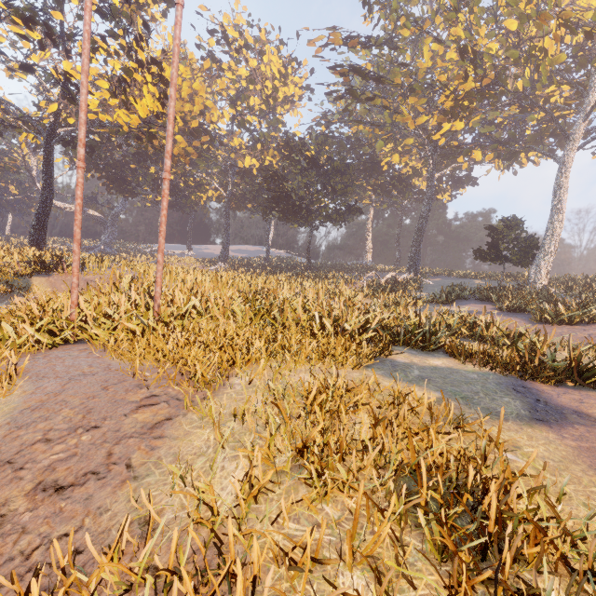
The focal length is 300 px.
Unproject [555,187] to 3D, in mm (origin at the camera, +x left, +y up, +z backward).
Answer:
(-20562, 8812, -23797)

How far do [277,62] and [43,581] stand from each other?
50.8m

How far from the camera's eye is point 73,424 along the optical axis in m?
3.85

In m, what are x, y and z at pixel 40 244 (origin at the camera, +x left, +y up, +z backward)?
(22.63, 4.71, -26.19)

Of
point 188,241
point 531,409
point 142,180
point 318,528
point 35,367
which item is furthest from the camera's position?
point 188,241

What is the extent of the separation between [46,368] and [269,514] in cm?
566

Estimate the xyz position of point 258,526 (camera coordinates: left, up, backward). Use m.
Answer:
(0.33, -1.88, -2.45)

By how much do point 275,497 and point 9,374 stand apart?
5538 millimetres

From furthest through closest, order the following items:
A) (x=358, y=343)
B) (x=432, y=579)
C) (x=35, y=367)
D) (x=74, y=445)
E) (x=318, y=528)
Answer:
(x=358, y=343) → (x=35, y=367) → (x=74, y=445) → (x=318, y=528) → (x=432, y=579)

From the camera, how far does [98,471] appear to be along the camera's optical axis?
3.20m

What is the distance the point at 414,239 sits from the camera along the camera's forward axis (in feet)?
115

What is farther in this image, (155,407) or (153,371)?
(153,371)

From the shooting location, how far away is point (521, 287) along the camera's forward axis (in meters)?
23.9

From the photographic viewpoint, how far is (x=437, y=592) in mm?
1925

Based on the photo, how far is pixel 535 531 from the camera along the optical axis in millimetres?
2113

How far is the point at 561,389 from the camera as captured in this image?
6391 millimetres

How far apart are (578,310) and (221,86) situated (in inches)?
1300

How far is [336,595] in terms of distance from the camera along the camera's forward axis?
1.97m

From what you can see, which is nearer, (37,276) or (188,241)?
(37,276)

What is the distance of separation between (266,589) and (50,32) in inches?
1233

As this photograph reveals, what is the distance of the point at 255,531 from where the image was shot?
7.07 ft

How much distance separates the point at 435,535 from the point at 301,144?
44187 mm

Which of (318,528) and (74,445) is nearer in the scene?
(318,528)
